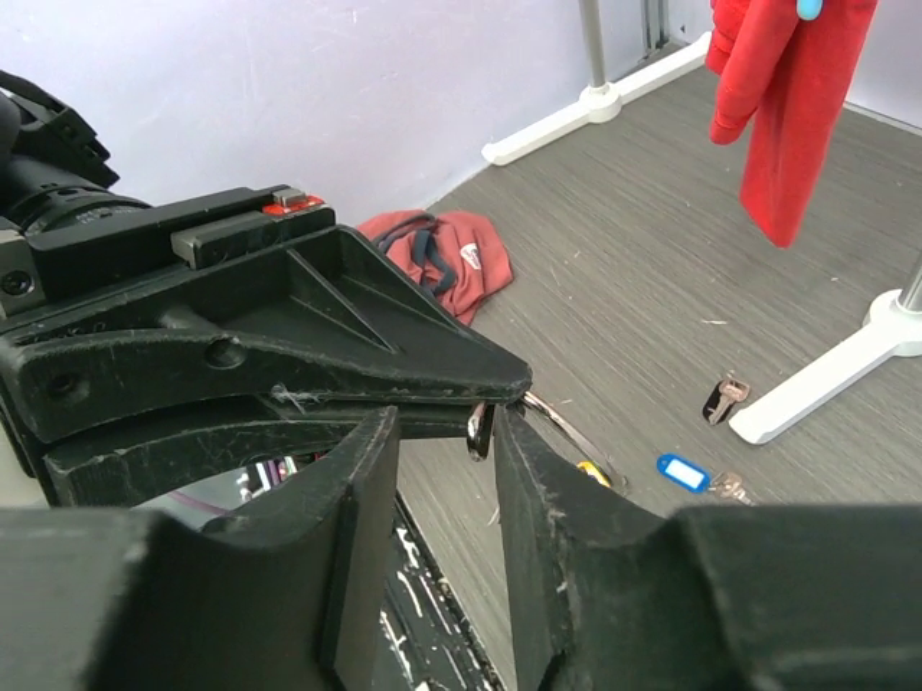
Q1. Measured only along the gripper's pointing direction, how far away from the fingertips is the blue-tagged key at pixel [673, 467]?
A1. Around 16.8 cm

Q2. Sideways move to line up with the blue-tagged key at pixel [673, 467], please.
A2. Right by 20.3 cm

